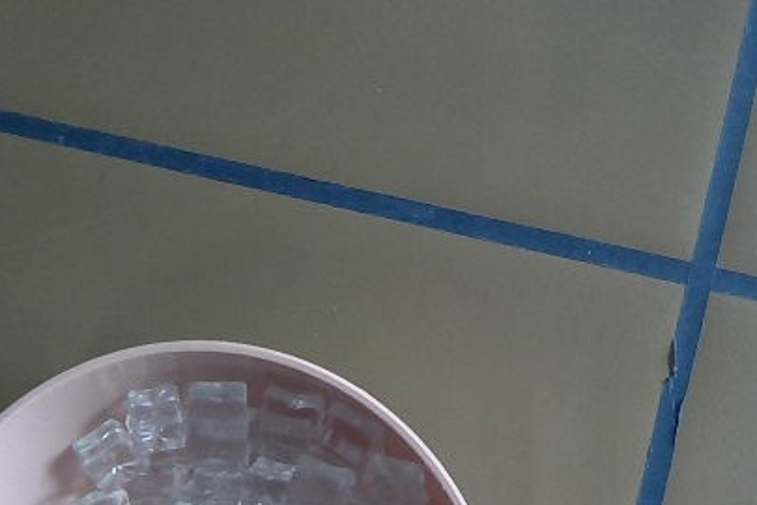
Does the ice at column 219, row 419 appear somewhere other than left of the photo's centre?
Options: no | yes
no
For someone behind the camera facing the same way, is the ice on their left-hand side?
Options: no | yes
yes
